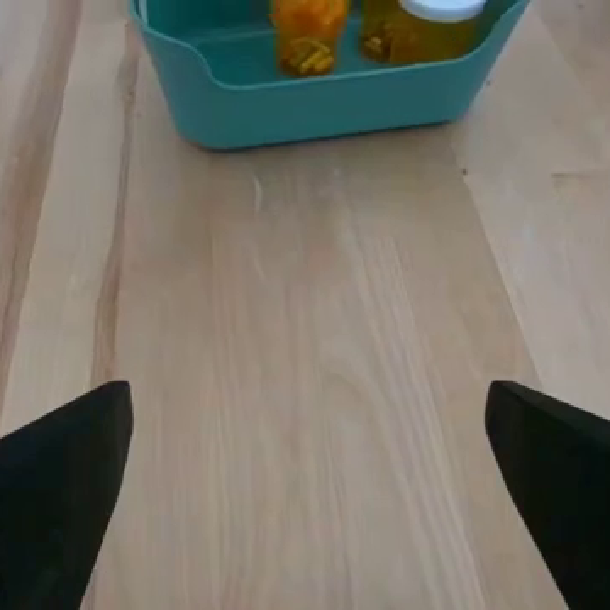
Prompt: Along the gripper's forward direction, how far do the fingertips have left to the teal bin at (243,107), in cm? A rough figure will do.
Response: ~20 centimetres.

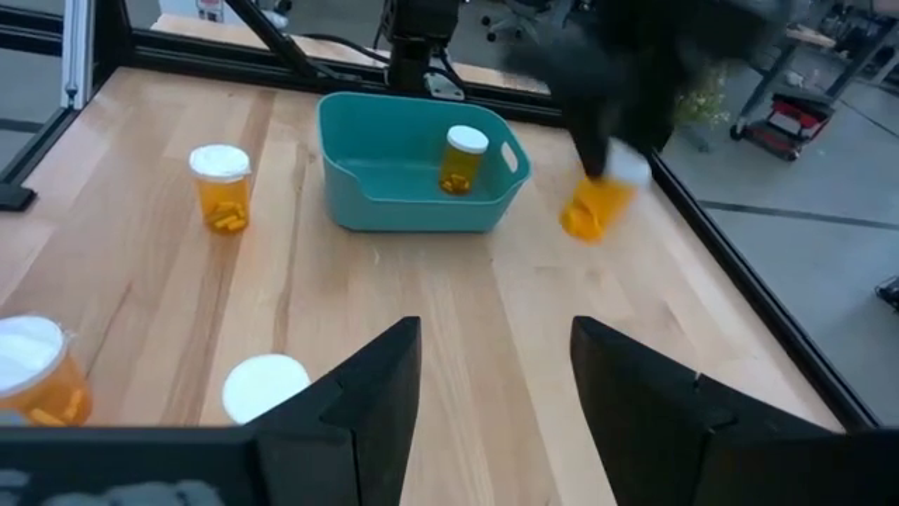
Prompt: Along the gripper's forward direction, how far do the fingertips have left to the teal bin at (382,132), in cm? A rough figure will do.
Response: ~42 centimetres.

